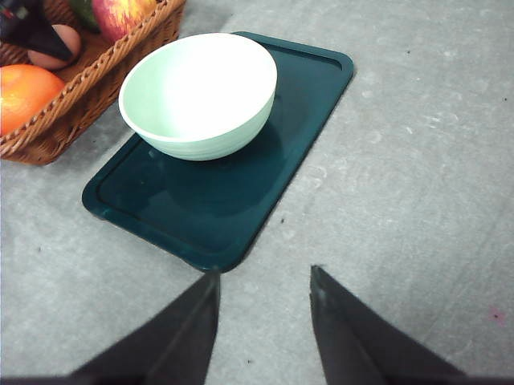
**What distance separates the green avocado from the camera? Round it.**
Around 0.42 metres

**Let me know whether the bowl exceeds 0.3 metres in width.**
No

